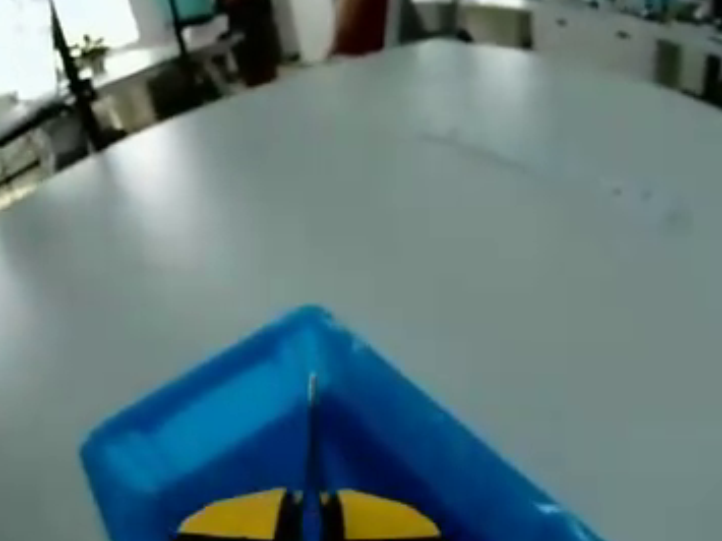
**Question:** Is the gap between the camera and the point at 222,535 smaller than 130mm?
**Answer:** Yes.

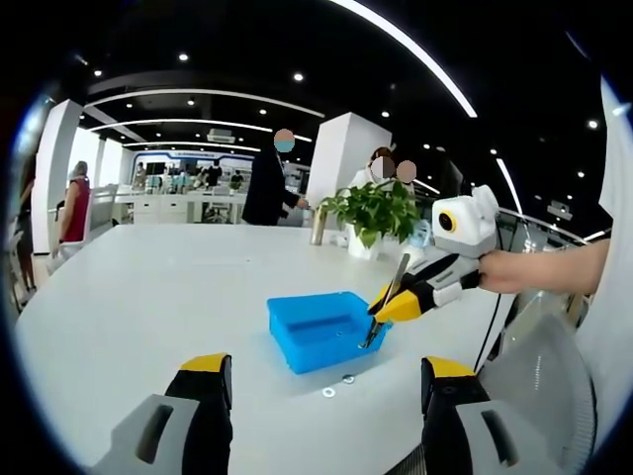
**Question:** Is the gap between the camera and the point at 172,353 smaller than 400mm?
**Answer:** Yes.

